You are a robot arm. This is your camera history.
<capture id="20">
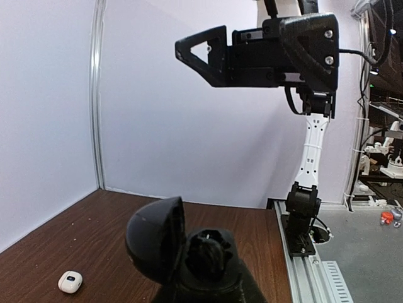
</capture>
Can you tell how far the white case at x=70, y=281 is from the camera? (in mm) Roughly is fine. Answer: ~305mm.
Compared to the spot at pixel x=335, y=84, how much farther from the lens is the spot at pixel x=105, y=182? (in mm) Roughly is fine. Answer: ~732mm.
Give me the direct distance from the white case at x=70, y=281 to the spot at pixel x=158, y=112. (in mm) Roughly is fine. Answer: ~606mm.
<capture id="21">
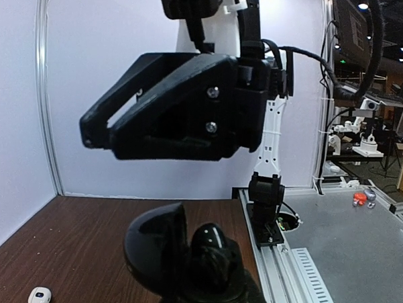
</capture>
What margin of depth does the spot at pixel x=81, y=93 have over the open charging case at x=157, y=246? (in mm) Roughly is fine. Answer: ~647mm.
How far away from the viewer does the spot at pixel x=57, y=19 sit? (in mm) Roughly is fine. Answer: ~638mm.
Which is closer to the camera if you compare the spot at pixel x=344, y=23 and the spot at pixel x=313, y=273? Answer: The spot at pixel x=313, y=273.
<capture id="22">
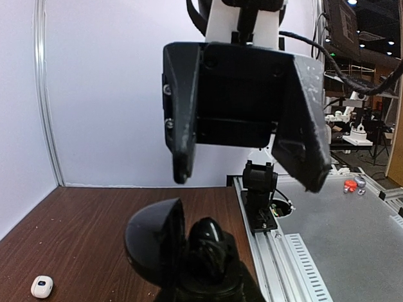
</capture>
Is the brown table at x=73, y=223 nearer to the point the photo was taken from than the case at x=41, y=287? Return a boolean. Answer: False
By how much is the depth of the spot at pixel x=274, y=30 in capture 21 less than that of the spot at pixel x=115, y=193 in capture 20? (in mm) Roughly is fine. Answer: 156mm.
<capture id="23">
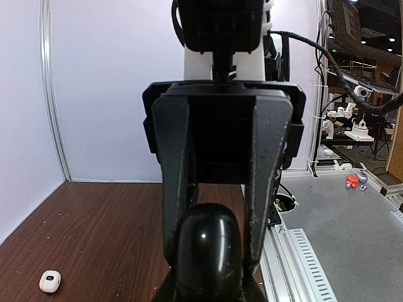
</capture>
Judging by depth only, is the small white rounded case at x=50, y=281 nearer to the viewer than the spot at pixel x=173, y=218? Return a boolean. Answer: False
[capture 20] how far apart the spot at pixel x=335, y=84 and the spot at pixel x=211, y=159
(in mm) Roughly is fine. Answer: ~618mm.
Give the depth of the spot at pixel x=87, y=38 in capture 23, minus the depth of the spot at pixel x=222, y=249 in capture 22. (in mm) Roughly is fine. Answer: 528mm.
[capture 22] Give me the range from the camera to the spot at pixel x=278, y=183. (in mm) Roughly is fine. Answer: ~727mm.
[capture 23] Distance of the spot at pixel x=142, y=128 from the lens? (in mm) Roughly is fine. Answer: ~722mm.
